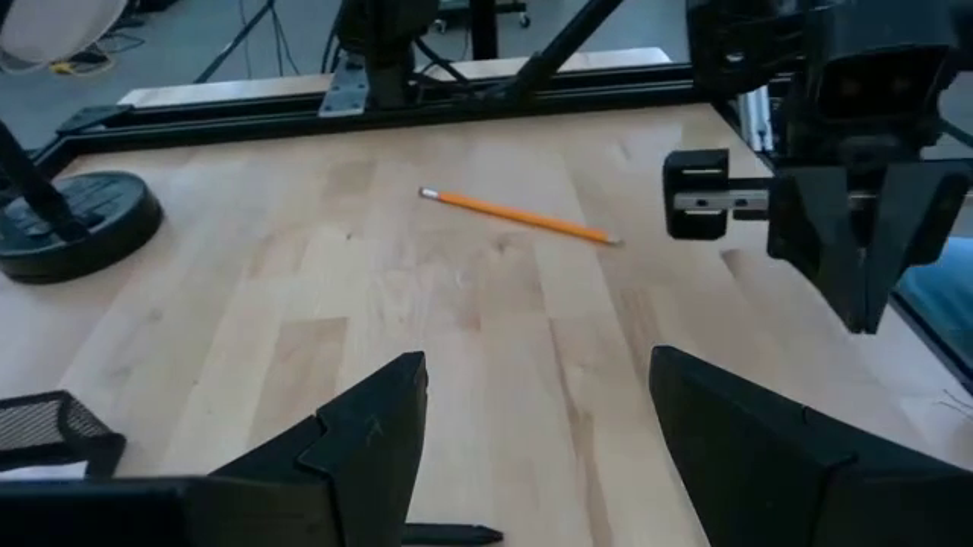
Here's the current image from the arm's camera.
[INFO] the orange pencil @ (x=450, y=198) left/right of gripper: Left.
